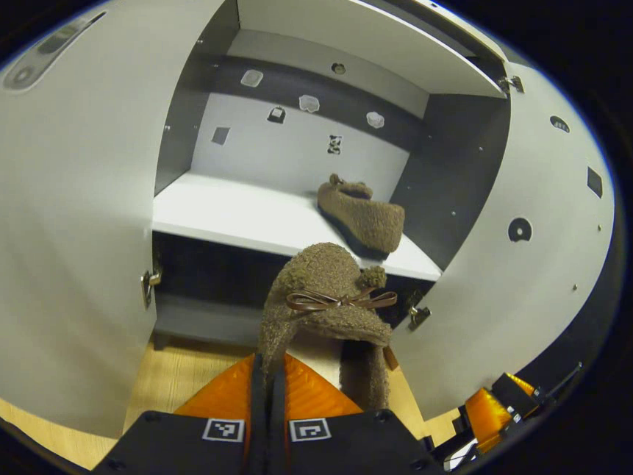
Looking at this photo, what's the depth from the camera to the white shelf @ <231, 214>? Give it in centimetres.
33.6 centimetres.
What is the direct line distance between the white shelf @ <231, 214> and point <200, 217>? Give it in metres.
0.053 metres.
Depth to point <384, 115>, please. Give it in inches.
19.9 inches.
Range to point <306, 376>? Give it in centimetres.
9.7 centimetres.
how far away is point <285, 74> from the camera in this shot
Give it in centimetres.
40.1 centimetres.
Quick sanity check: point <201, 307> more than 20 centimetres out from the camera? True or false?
True.
